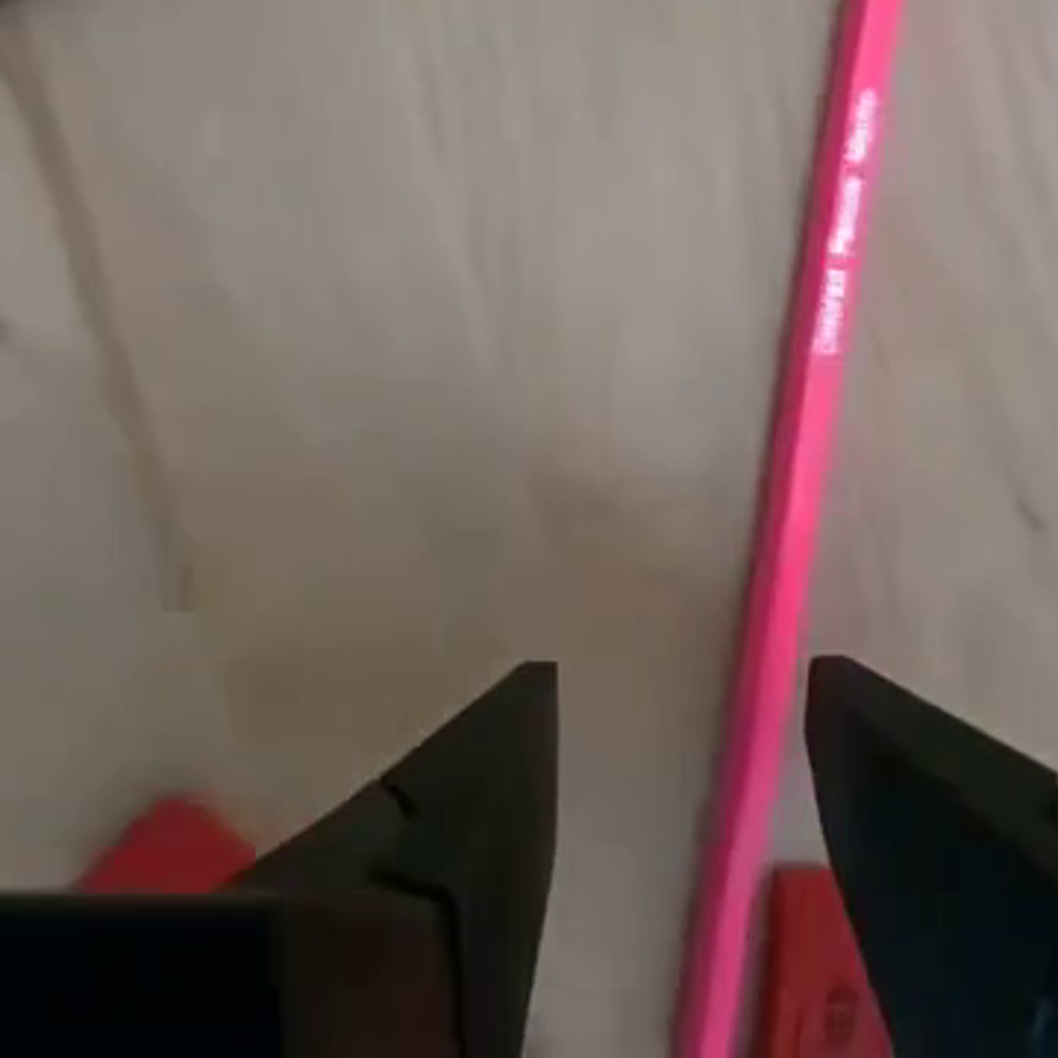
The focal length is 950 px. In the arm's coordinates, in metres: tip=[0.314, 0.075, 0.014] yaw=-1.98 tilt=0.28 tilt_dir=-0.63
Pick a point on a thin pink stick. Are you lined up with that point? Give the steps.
Thin pink stick: at (783, 568)
Where the gripper would land: (651, 648)
Error right in the image ≈ 0.019 m
Error up in the image ≈ 0.012 m
Image right, in the arm's axes = (cos(yaw), sin(yaw)) = (cos(-1.98), sin(-1.98)) = (-0.398, -0.917)
Image up, in the arm's axes = (-sin(yaw), cos(yaw)) = (0.917, -0.398)
Move = error right × image right + error up × image up = 0.019 × (-0.398, -0.917) + 0.012 × (0.917, -0.398) = (0.003, -0.022) m
Goal = tip + move = (0.314, 0.075) + (0.003, -0.022) = (0.317, 0.053) m
Length of the move = √(0.003² + (-0.022)²) = 0.022 m
Lined up (within 0.02 m)? 0.022 ≥ 0.02, so no
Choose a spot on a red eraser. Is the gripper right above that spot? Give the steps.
Red eraser: at (177, 853)
Where the gripper would land: (651, 648)
Error right in the image ≈ -0.066 m
Error up in the image ≈ -0.027 m
Image right, in the arm's axes = (cos(yaw), sin(yaw)) = (cos(-1.98), sin(-1.98)) = (-0.398, -0.917)
Image up, in the arm's axes = (-sin(yaw), cos(yaw)) = (0.917, -0.398)
Move = error right × image right + error up × image up = -0.066 × (-0.398, -0.917) + (-0.027) × (0.917, -0.398) = (0.002, 0.071) m
Goal = tip + move = (0.314, 0.075) + (0.002, 0.071) = (0.316, 0.146) m
Length of the move = √(0.002² + 0.071²) = 0.071 m
Lined up (within 0.02 m)? 0.071 ≥ 0.02, so no
